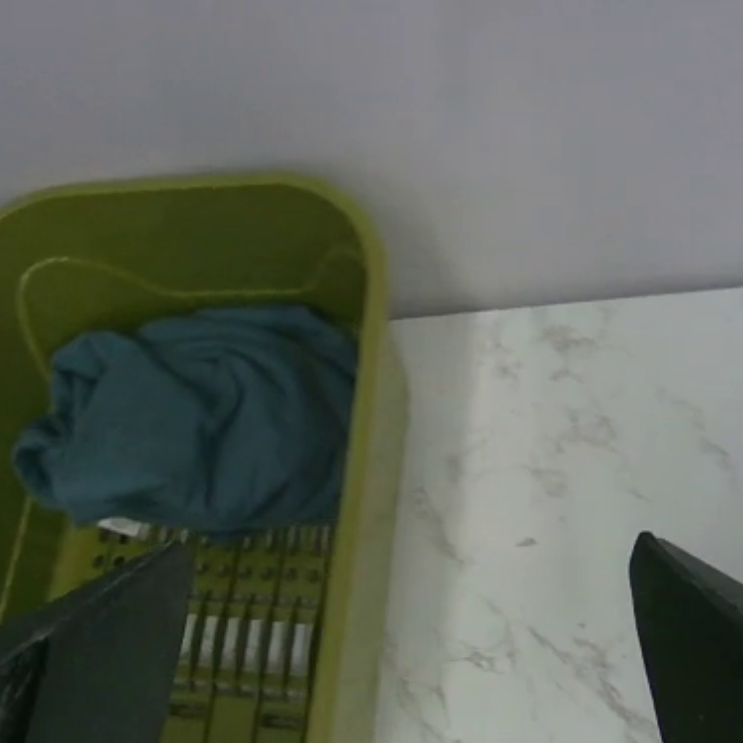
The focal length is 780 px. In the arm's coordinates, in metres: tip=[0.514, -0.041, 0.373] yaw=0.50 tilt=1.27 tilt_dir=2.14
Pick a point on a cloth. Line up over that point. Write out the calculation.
Cloth: at (207, 420)
Going straight down, the gripper lands at: (536, 709)
Error right in the picture ≈ -0.179 m
Error up in the picture ≈ 0.161 m
Picture right, in the arm's axes = (cos(yaw), sin(yaw)) = (cos(0.50), sin(0.50)) = (0.878, 0.479)
Picture up, in the arm's axes = (-sin(yaw), cos(yaw)) = (-0.479, 0.878)
Move = error right * picture right + error up * picture up = -0.179 * (0.878, 0.479) + 0.161 * (-0.479, 0.878) = (-0.234, 0.056) m
Goal = tip + move = (0.514, -0.041) + (-0.234, 0.056) = (0.280, 0.015) m
Length of the move = sqrt((-0.234)^2 + 0.056^2) = 0.241 m
Lined up before the move (within 0.02 m)? 0.241 >= 0.02, so no
